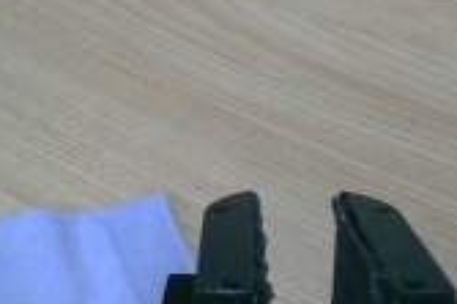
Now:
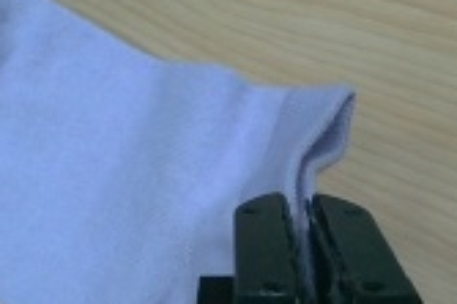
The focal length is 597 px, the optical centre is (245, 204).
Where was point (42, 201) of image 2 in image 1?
out of view
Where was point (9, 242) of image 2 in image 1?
out of view
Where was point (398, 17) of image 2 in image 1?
out of view
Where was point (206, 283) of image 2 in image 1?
on the gripper
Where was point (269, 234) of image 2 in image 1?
on the gripper
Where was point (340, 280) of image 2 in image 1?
on the gripper
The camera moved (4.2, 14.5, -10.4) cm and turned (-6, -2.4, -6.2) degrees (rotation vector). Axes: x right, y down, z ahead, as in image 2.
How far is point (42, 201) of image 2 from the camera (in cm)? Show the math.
Same point in image 1: out of view, so can't triangulate
Depth by eye ~ 17.3 cm
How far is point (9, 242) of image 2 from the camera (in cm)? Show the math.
Same point in image 1: out of view, so can't triangulate
Depth by eye ~ 16.8 cm
